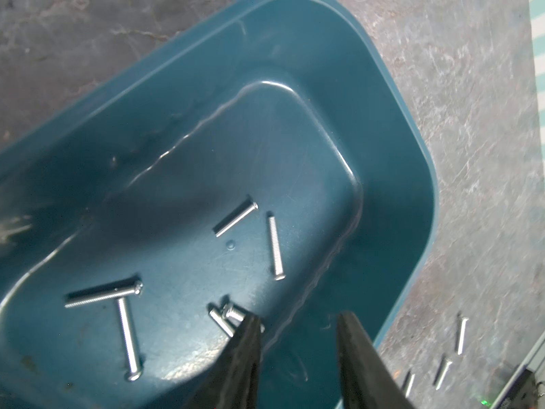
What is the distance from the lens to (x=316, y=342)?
0.147 metres

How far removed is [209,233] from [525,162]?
47.1 centimetres

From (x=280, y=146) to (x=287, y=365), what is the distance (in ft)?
0.449

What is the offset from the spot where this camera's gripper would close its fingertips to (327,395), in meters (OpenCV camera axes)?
(0.020, 0.048, 0.026)

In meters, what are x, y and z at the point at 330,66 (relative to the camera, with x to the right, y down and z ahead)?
(0.036, -0.079, 0.136)

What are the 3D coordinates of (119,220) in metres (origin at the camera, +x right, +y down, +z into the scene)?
(-0.082, 0.008, 0.132)

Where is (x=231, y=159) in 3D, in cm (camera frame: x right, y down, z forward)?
(-2.6, -2.8, 15.1)

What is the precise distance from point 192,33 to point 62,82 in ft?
0.280

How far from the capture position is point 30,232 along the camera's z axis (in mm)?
112

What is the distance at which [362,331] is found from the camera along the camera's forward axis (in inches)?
3.10

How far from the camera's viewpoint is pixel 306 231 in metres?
0.173

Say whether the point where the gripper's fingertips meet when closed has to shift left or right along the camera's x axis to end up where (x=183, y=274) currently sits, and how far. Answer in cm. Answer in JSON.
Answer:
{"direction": "left", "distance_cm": 6.2}

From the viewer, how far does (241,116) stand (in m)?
0.152

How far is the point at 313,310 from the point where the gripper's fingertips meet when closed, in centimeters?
7.3

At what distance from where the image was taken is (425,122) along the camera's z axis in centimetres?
22.5

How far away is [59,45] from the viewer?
0.123m

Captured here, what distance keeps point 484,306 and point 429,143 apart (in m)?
0.228

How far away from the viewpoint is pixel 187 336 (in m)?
0.146

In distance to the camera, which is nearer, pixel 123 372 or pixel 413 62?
pixel 123 372

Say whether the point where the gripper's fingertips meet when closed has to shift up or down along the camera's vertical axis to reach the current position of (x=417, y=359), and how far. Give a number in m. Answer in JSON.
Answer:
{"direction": "down", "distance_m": 0.106}

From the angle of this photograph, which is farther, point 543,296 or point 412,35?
point 543,296

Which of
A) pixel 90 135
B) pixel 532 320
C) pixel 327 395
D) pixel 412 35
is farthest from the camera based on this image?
pixel 532 320

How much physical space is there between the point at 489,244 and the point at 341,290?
273 mm

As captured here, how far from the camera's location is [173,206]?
0.462 feet

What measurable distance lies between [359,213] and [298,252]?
0.063 meters

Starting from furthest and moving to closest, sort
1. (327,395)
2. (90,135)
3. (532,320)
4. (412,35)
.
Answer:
1. (532,320)
2. (412,35)
3. (327,395)
4. (90,135)

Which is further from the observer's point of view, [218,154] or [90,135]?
[218,154]
